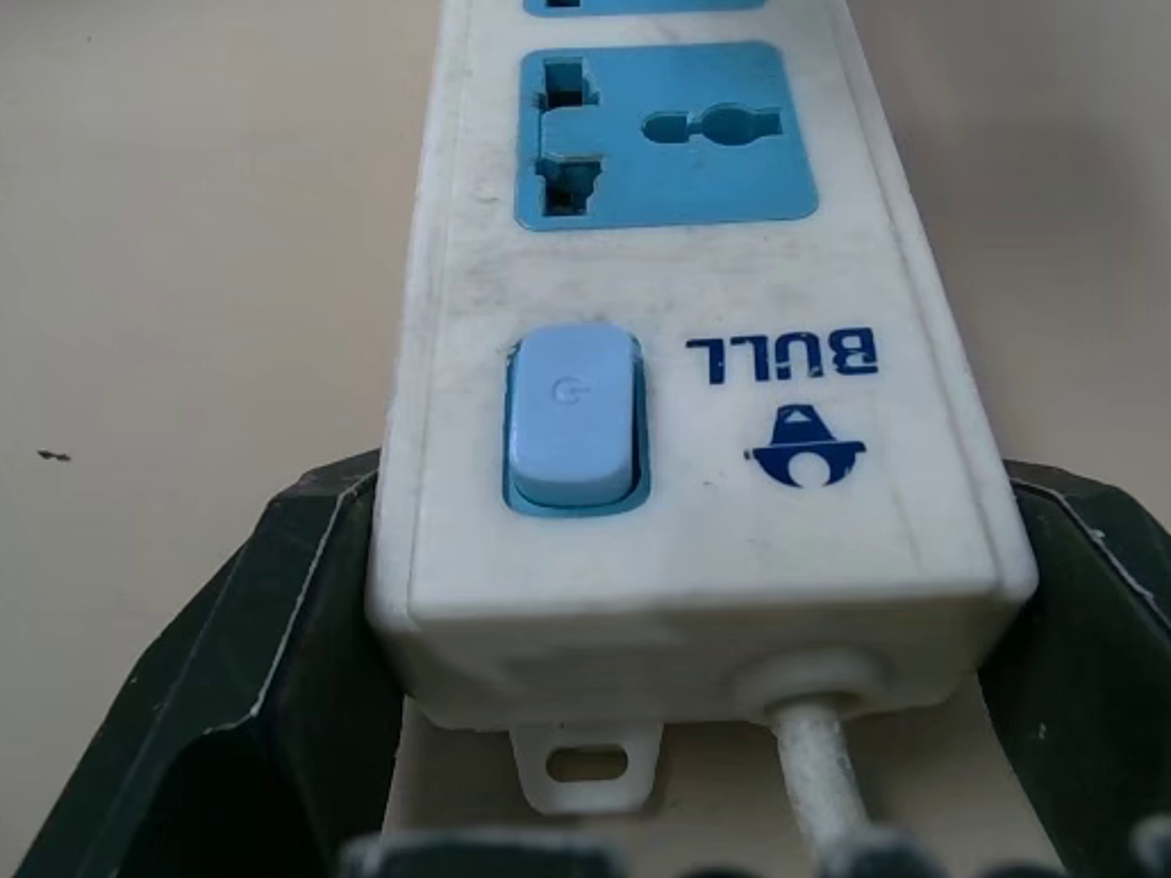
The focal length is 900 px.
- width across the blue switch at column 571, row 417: 0.5 inches
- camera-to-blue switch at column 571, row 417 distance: 3.0 inches
